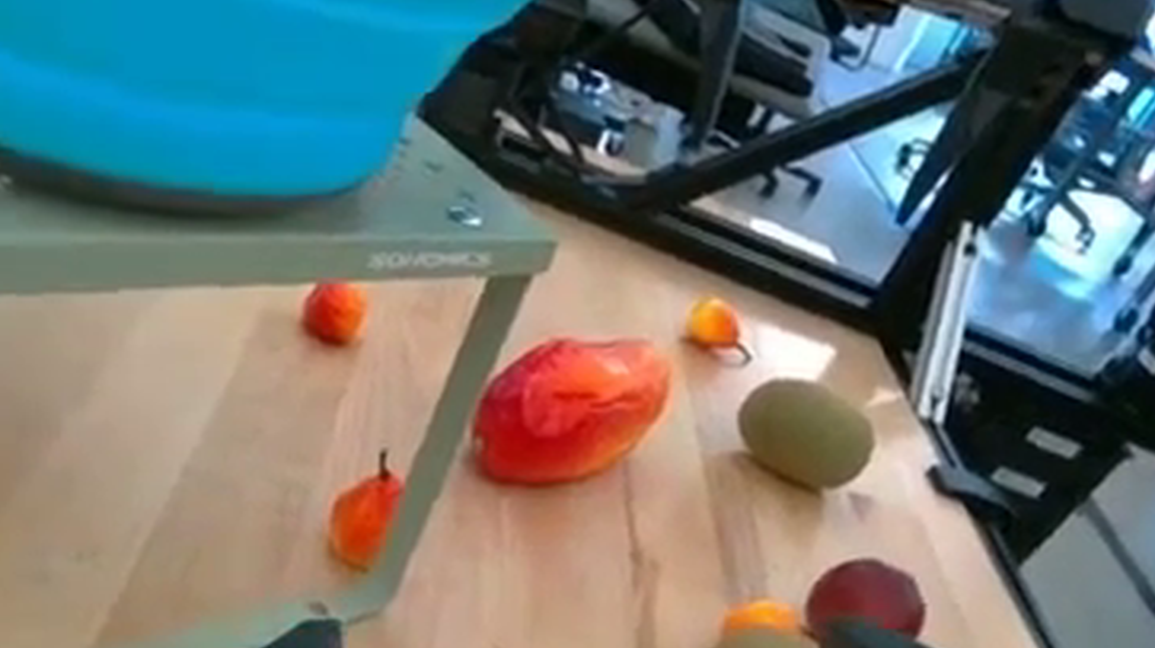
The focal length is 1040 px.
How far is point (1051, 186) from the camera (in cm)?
509.5
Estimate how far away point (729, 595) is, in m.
0.458
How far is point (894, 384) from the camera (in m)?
0.735
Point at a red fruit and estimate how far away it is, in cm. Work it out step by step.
Position in the image: (869, 592)
Edges: (808, 601), (919, 597)
Apparent span = √((919 − 808)² + (601 − 597)²) = 111 px
Actual span ≈ 4.4 cm
Depth = focal length × actual span / apparent span = 1040 × 4.4 / 111 = 41.2 cm
